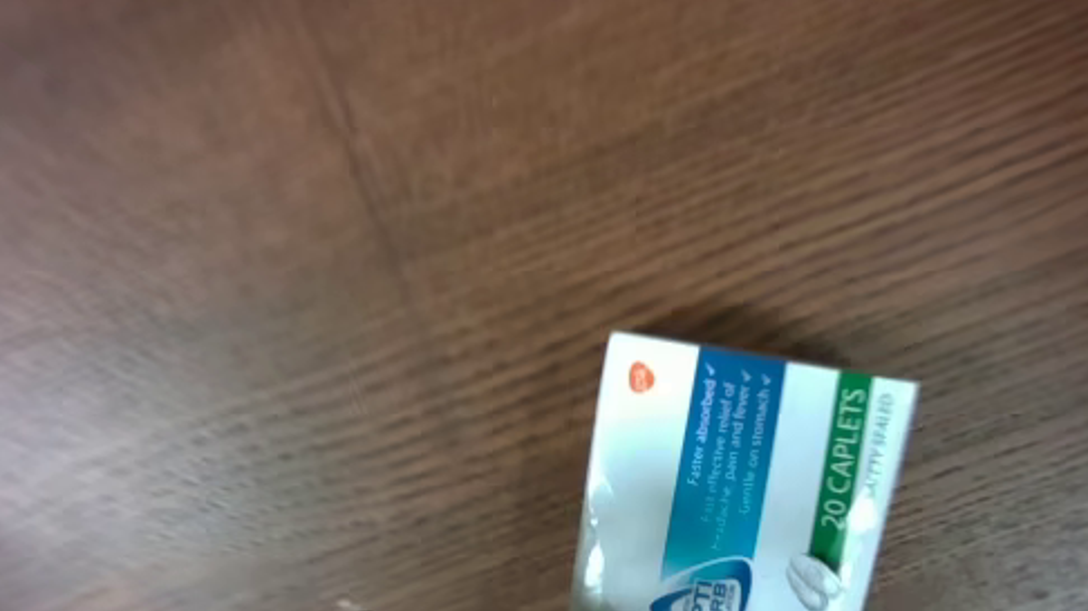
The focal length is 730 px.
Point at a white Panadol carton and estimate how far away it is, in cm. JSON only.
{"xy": [748, 444], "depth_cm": 11.3}
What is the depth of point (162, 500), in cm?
14.5
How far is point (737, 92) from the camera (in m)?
0.139
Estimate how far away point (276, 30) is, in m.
0.138
